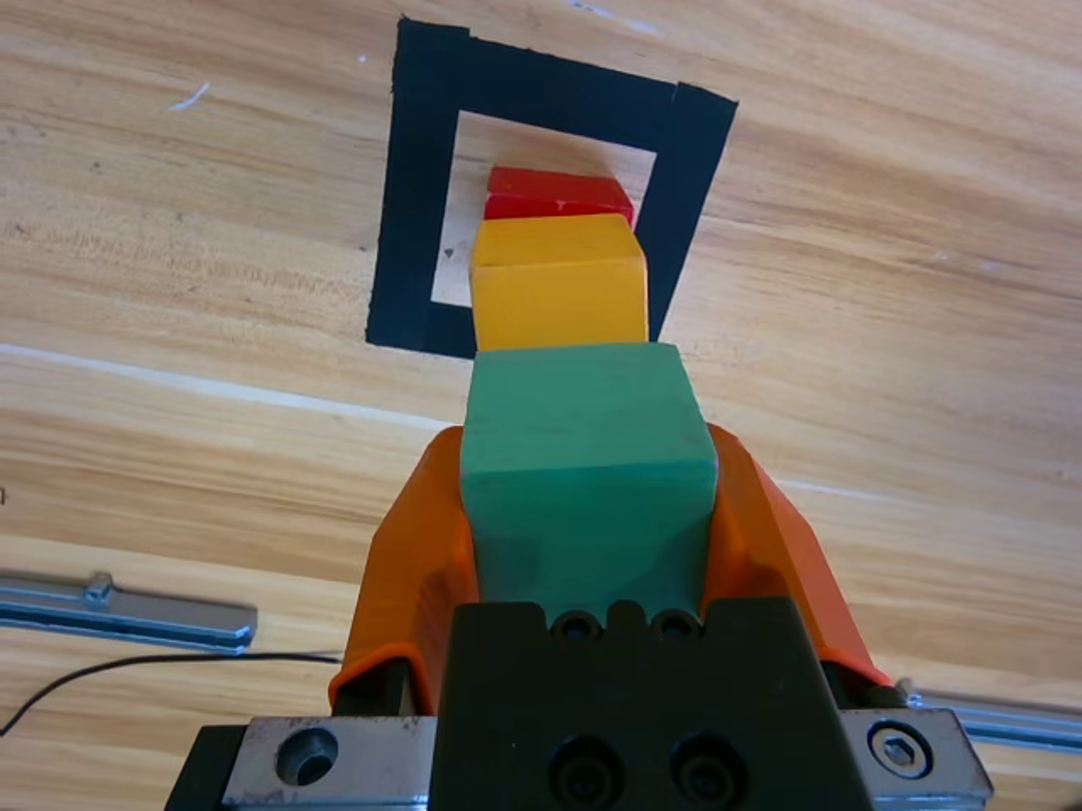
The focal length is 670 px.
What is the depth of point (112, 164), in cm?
20.5
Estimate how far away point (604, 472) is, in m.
0.11
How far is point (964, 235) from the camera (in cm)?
22.4
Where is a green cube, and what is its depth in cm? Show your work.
Pixel: (587, 448)
Edges: (462, 482), (715, 482)
Apparent size = 715 - 462 = 253 px
Physical size: about 4.1 cm
Distance from the camera = focal length * physical size / apparent size = 670 * 4.1 / 253 = 10.9 cm
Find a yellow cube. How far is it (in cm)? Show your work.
Pixel: (553, 279)
Edges: (472, 286), (644, 276)
Apparent size = sqrt((644 - 472)^2 + (286 - 276)^2) = 172 px
Physical size: about 3.7 cm
Distance from the camera = focal length * physical size / apparent size = 670 * 3.7 / 172 = 14.4 cm
